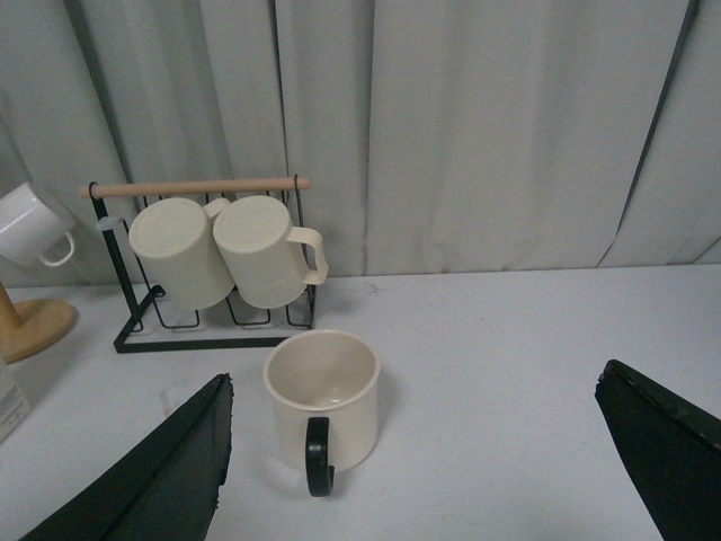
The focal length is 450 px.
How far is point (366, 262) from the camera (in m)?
0.618
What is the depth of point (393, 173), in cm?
53.2
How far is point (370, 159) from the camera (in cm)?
52.1
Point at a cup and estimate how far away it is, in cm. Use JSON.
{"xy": [321, 372], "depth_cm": 42.5}
